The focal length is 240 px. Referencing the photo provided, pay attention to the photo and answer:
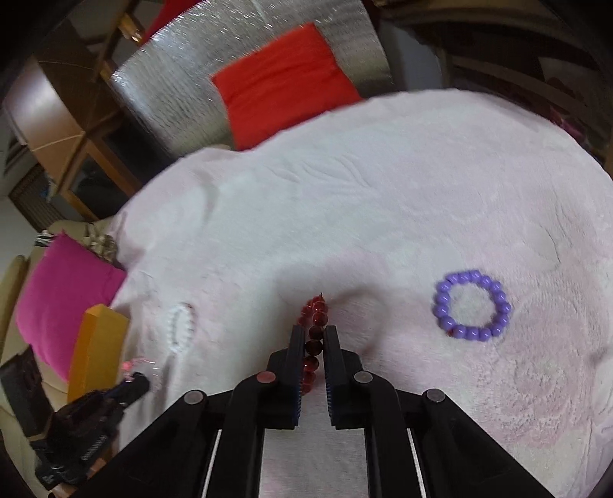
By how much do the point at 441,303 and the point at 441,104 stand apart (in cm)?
39.7

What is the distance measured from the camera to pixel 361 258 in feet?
0.625

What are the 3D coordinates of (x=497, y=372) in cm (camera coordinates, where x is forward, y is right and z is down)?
(10.3, 11.9, 6.5)

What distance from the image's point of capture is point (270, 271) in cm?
22.6

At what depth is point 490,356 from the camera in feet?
0.364

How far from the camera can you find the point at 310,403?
145 mm

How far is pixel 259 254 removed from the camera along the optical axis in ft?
0.809

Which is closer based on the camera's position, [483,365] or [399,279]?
[483,365]

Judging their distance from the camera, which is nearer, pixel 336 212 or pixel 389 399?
pixel 389 399

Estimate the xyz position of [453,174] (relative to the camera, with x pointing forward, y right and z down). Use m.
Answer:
(0.202, 0.152, -0.101)

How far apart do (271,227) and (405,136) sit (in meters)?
0.229

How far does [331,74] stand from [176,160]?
2.519ft

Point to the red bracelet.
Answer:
(314, 337)

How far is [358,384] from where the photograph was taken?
0.226ft

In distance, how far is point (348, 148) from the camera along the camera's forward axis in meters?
0.310

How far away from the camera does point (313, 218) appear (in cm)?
24.4

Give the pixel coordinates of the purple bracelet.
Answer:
[472,305]

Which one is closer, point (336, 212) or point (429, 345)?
point (429, 345)

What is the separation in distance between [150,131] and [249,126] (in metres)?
0.558
